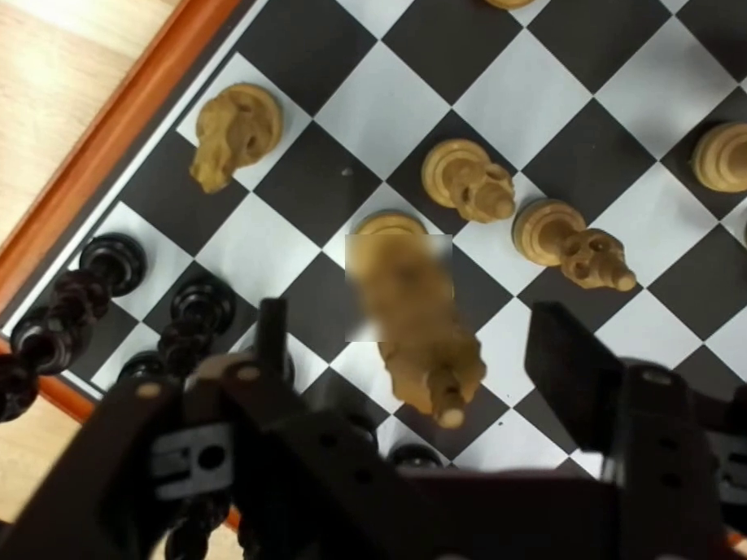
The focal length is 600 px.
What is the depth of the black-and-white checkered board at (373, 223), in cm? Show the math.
Physical size ≈ 28.0 cm
Edge pixels: (85, 223), (746, 223)
Apparent size = 746 − 85 = 661 px
Depth = focal length × physical size ÷ apparent size = 600 × 28.0 ÷ 661 = 25.4 cm
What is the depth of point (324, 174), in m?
0.249
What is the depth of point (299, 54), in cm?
23.5
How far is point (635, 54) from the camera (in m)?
0.232
